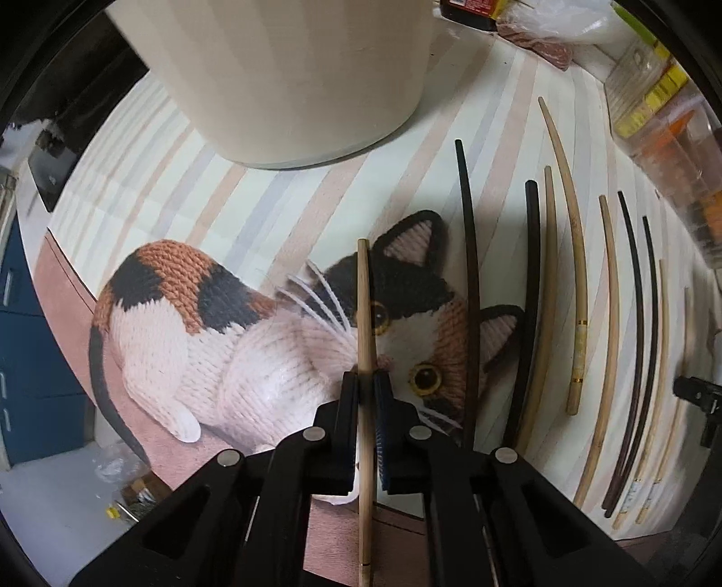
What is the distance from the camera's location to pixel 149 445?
128mm

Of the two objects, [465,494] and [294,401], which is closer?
[465,494]

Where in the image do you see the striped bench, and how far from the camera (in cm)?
(316, 194), 13.9 cm

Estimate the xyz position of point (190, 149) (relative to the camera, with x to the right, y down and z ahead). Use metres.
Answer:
(-0.127, -0.116, 0.150)

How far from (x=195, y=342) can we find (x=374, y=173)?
0.137 m

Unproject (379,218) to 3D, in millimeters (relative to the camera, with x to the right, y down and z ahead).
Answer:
(8, -45, 136)

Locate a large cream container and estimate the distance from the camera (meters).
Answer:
(289,77), 0.075 meters

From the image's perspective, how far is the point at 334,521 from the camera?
4.70 inches

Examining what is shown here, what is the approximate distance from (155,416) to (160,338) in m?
0.052

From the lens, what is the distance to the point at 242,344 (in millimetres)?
132

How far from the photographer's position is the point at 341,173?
140 millimetres

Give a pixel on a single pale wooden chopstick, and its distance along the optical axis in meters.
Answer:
(364, 316), 0.129 meters

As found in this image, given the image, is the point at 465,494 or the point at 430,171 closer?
the point at 465,494

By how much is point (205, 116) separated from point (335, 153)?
0.073 m

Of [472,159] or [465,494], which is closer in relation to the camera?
[465,494]

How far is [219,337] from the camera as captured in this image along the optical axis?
0.133m

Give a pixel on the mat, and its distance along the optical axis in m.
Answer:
(203, 325), 0.134 m

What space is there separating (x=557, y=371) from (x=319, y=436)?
0.429ft

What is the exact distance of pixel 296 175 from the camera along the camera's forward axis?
0.464 feet

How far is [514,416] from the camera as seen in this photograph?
0.121 m

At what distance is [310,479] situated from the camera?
6.1 centimetres
